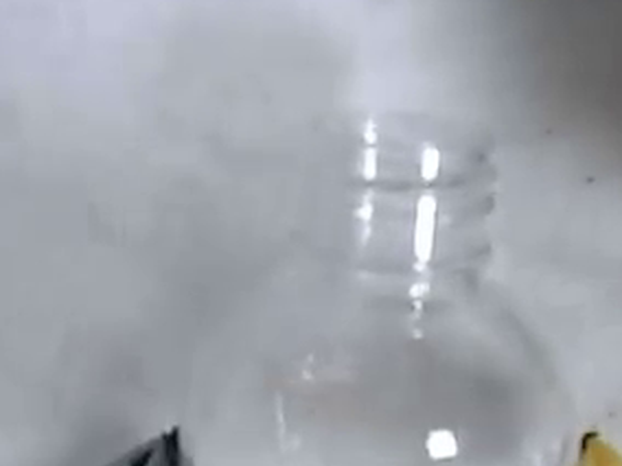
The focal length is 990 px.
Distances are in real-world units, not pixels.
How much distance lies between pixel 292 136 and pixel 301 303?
0.020 m

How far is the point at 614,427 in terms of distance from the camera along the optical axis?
0.127 meters

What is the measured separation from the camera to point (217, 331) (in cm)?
12.2

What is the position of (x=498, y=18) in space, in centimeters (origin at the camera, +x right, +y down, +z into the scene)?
(2.1, -2.4, 11.3)

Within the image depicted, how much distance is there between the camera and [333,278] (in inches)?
4.67

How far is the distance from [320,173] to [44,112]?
0.107ft

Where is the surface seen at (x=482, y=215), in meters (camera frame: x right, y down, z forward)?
(0.020, -0.002, 0.118)

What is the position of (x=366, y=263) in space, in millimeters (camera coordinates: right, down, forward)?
(7, 4, 118)

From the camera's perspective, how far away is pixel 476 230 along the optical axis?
4.68 inches

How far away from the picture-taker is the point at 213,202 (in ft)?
0.386

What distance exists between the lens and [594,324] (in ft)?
0.404

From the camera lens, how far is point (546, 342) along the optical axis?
0.405 ft

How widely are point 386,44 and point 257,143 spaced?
0.060 feet

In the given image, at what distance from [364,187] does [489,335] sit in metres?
0.024

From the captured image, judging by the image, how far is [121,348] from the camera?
0.122 metres

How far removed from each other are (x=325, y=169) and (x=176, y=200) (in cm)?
1.8

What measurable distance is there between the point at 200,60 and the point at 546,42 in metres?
0.039

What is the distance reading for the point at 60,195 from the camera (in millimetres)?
117
